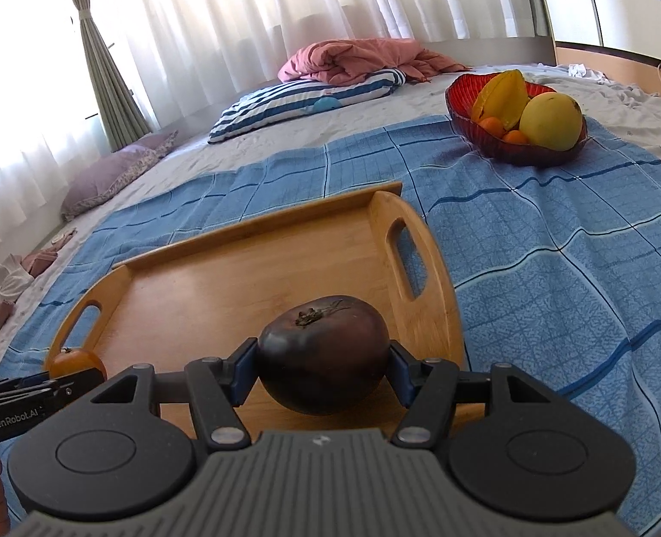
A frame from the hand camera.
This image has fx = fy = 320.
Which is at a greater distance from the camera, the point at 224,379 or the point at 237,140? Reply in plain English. The more distant is the point at 237,140.
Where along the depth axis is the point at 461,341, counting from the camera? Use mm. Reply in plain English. Looks like 146 millimeters.
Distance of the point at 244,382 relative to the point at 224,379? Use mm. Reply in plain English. I'd say 17 millimeters.
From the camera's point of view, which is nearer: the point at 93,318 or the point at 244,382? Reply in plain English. It's the point at 244,382.
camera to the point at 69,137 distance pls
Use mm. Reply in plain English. Roughly 1035 millimeters from the viewpoint.
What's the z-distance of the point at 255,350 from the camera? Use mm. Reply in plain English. 124 millimeters or so.
